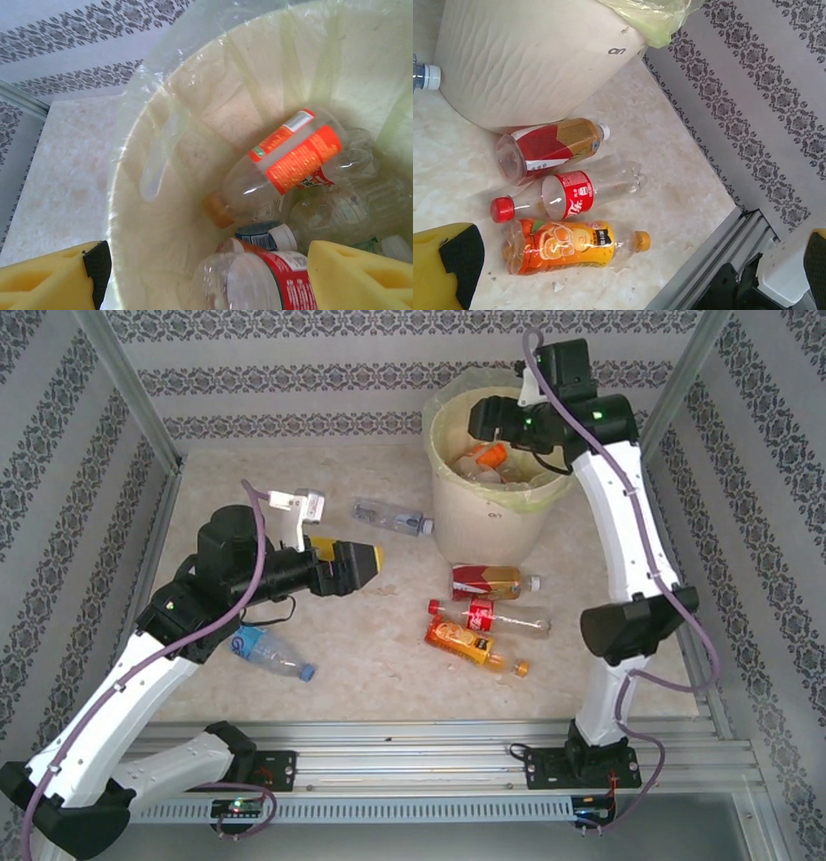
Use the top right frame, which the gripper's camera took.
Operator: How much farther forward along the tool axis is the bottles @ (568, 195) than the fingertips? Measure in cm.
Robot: 27.3 cm
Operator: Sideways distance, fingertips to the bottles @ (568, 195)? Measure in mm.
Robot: left: 98 mm
